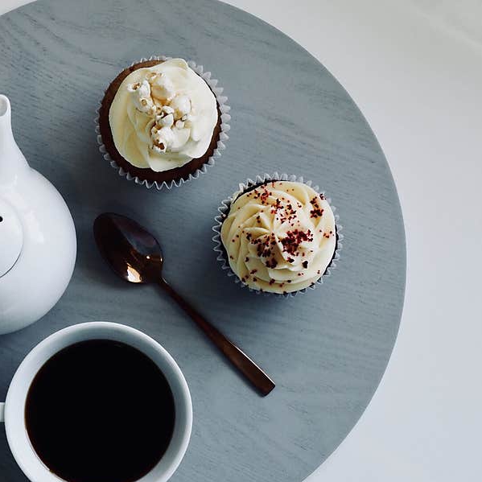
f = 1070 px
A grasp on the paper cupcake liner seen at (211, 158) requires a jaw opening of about 7 cm.
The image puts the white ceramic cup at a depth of 57 cm.
